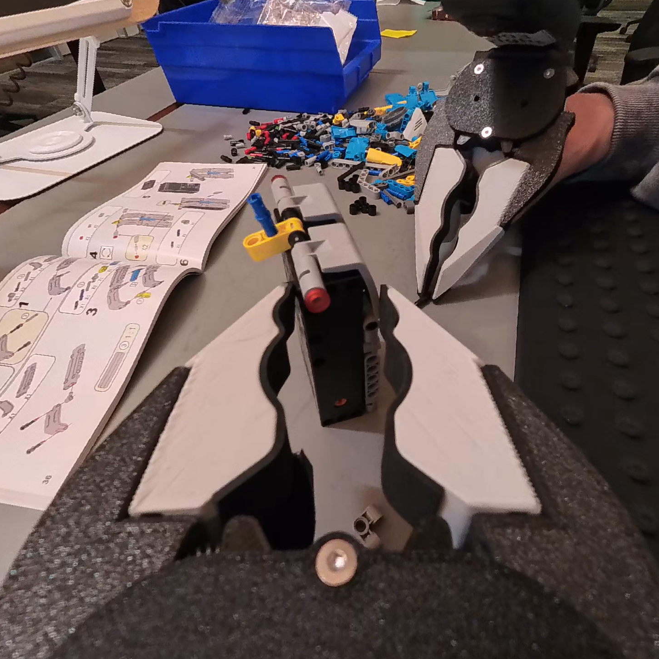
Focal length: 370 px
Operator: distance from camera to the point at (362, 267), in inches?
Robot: around 5.0 inches
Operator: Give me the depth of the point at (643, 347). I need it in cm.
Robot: around 19.8 centimeters
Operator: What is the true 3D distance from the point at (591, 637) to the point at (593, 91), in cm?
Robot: around 33.9 centimeters
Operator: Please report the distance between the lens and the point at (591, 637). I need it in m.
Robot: around 0.044 meters
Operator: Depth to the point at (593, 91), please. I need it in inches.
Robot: around 10.1 inches
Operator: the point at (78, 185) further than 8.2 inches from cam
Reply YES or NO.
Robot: YES
